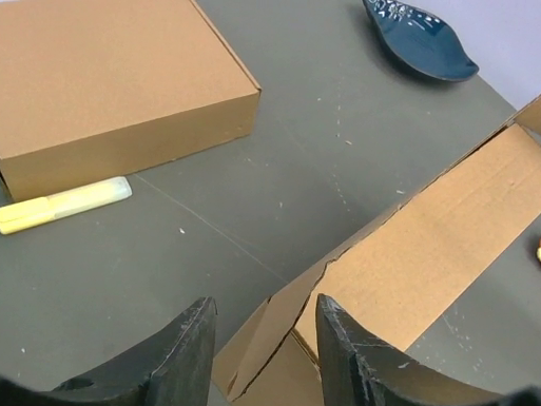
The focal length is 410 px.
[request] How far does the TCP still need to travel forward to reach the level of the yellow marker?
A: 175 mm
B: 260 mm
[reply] A
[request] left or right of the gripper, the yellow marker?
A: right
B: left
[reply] B
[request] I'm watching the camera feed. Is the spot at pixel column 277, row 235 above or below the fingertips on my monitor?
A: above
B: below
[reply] A
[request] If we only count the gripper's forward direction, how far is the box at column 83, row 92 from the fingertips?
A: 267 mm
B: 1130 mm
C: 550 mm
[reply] A
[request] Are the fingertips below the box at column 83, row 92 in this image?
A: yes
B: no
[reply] A
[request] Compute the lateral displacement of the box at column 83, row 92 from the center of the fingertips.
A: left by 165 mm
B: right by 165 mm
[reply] A
